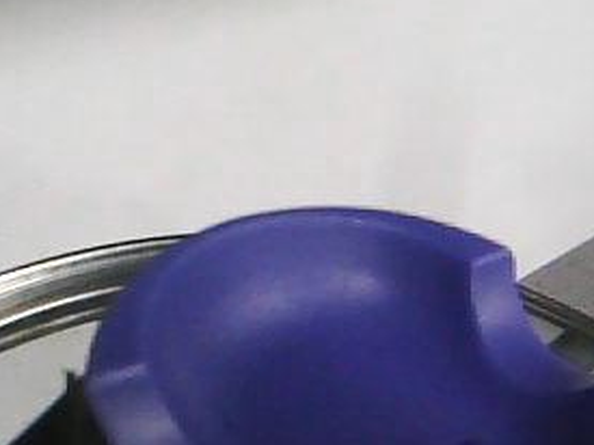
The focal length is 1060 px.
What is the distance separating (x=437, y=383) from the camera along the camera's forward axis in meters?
0.126

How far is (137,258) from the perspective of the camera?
0.205 metres

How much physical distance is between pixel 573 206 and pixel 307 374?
60.6cm

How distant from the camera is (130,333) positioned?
0.113 m

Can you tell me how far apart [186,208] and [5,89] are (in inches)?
4.17

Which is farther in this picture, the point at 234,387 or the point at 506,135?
the point at 506,135

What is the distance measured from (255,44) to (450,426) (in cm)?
34.1

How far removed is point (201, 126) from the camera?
0.443 meters

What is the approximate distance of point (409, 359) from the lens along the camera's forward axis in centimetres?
12.8

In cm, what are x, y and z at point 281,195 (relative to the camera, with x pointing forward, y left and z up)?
(49.5, 0.7, 1.3)

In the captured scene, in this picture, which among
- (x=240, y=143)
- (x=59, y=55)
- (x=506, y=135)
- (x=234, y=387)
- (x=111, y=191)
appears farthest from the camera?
(x=506, y=135)

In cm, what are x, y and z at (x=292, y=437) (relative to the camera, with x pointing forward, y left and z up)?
(11.9, 0.0, -2.3)

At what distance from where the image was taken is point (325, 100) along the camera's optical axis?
1.605 ft

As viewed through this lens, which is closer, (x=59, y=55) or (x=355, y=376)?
(x=355, y=376)

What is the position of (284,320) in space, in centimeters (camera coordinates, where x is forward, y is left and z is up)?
(13.0, 0.1, -1.2)

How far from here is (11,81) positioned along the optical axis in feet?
1.229

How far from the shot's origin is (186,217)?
18.05 inches

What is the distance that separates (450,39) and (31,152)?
9.27 inches

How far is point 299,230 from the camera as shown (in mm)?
135

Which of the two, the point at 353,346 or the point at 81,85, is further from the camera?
the point at 81,85

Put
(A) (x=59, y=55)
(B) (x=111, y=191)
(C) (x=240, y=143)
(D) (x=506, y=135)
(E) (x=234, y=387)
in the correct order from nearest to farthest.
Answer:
(E) (x=234, y=387), (A) (x=59, y=55), (B) (x=111, y=191), (C) (x=240, y=143), (D) (x=506, y=135)

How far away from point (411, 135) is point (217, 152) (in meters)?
0.131
